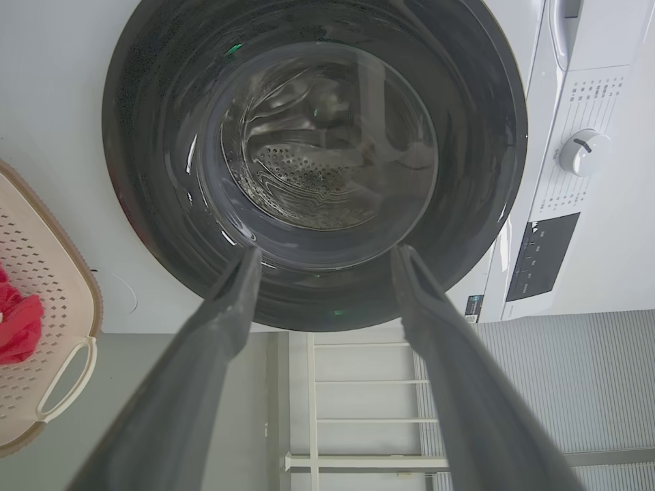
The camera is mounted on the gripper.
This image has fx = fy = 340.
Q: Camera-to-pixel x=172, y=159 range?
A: 16.2 inches
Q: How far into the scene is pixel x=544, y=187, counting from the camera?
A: 17.2 inches
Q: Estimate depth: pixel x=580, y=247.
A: 20.7 inches
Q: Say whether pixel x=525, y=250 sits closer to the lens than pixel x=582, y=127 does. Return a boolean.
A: False
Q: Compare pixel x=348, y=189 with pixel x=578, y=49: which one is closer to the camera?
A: Pixel x=578, y=49
